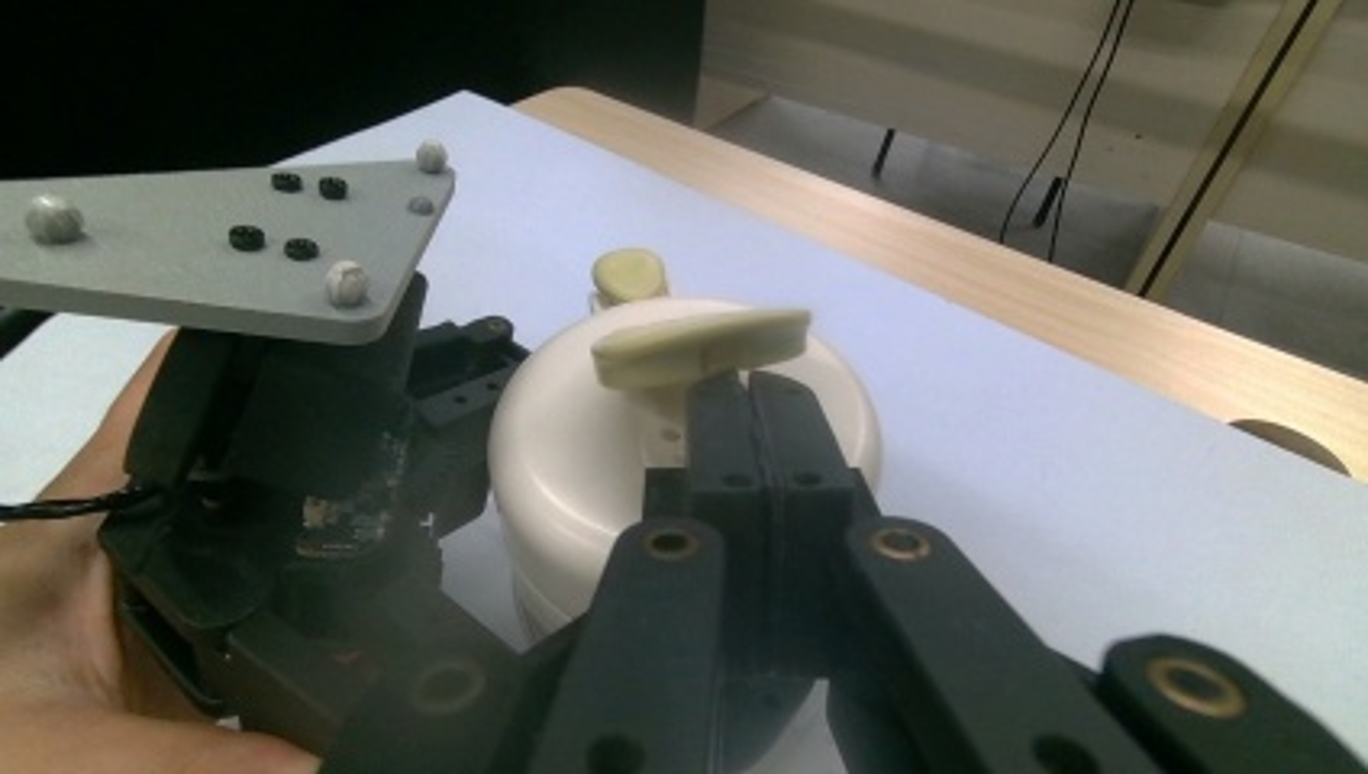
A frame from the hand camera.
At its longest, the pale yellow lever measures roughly 0.030 meters.
